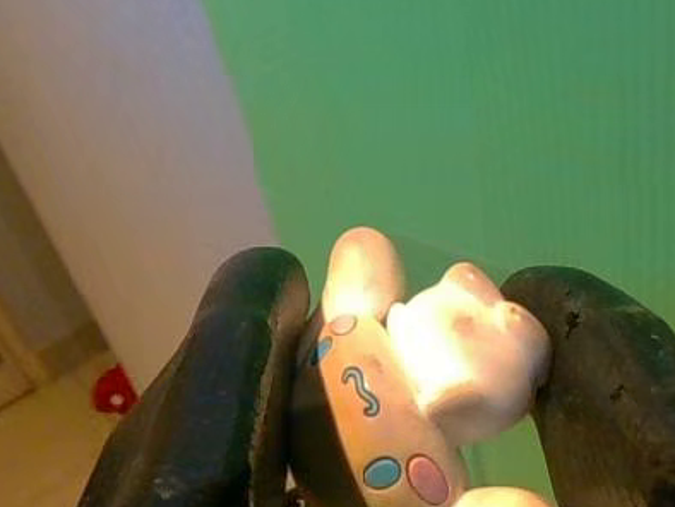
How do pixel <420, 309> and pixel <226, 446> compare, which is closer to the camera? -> Closer: pixel <226, 446>
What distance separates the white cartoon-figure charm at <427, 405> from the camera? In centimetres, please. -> 8.0 centimeters, roughly.
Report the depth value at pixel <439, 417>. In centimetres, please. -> Close to 8.0 centimeters.
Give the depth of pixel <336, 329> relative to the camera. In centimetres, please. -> That's 8.6 centimeters.
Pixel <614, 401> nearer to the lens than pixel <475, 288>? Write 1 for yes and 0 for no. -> 1
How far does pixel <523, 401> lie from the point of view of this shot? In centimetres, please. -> It's 8.2 centimeters away.
